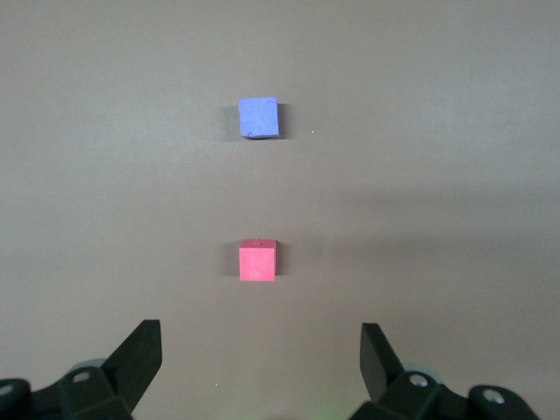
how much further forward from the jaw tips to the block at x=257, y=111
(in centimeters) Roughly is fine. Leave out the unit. 39
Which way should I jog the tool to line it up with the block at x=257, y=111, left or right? left
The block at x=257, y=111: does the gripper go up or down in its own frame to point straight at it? up
